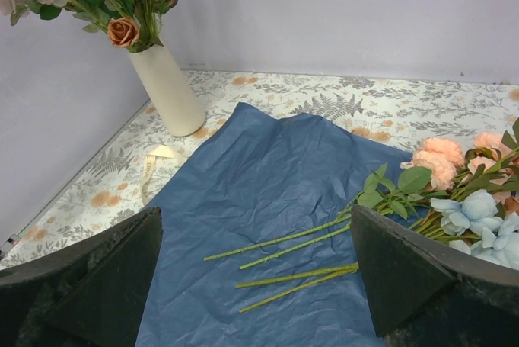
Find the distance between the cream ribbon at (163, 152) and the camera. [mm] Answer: 750 millimetres, roughly.
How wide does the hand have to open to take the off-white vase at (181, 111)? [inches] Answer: I'd put it at 3.4 inches.
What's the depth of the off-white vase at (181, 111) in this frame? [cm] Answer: Its depth is about 72.6 centimetres.
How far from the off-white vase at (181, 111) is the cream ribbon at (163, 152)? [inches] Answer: About 4.0 inches apart.
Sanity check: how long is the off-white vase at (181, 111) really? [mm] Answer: around 210 millimetres
